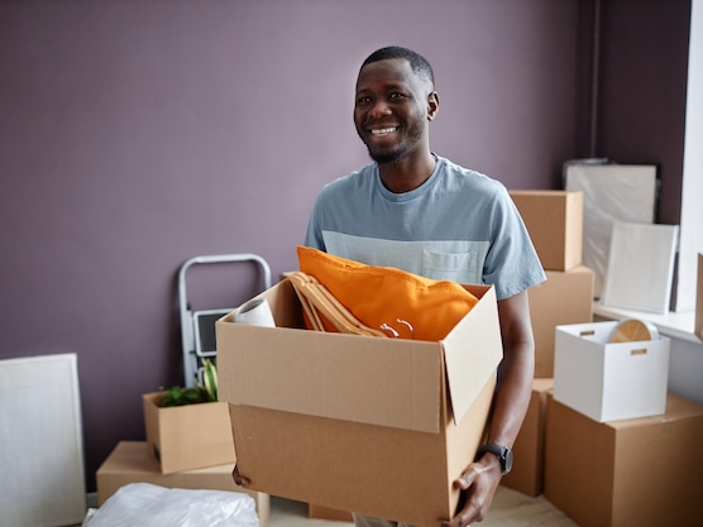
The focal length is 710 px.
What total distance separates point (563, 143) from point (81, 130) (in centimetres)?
213

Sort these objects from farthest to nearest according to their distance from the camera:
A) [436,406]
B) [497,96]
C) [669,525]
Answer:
[497,96] > [669,525] > [436,406]

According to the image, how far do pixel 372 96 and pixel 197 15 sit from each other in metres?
1.52

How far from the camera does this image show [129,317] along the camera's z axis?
8.93ft

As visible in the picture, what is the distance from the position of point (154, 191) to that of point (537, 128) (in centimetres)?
176

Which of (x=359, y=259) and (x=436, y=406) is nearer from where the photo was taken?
(x=436, y=406)

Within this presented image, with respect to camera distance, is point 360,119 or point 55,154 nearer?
point 360,119

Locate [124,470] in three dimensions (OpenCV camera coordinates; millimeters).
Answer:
(-784, 717, 2455)

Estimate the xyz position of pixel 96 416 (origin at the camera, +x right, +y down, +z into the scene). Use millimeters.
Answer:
(-977, 587, 2726)

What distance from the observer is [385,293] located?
45.5 inches

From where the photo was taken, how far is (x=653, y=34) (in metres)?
2.93

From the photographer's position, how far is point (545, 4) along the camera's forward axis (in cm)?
321

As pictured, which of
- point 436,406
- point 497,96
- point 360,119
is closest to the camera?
point 436,406

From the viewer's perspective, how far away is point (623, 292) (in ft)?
9.62

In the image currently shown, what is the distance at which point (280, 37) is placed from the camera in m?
2.79

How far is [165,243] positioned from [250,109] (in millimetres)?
621

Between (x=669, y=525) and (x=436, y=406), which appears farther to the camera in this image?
(x=669, y=525)

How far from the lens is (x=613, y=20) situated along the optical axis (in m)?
3.14

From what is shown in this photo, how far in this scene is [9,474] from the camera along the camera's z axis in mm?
2538

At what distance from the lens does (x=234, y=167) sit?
9.17ft

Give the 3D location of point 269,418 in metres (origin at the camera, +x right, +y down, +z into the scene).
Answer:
(-0.12, 0.24, 1.08)

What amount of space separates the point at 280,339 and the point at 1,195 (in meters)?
1.93

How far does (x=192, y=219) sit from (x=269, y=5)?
883 millimetres
